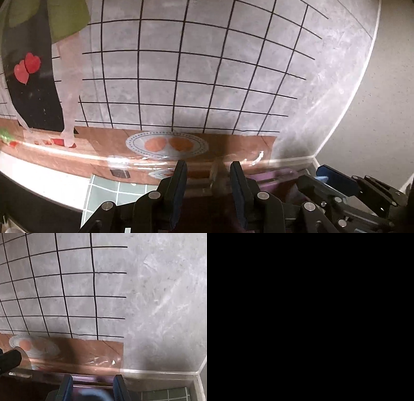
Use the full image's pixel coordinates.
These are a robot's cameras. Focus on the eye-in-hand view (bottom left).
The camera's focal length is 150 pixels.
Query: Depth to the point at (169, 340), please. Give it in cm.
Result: Roughly 19.9 cm.
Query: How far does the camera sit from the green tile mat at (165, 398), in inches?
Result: Roughly 8.6 in.
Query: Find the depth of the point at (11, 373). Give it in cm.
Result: Roughly 17.2 cm.
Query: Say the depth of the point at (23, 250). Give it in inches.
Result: Roughly 6.3 in.
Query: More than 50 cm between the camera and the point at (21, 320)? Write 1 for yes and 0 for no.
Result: 0
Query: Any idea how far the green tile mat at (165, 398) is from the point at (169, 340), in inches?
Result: Roughly 4.4 in.
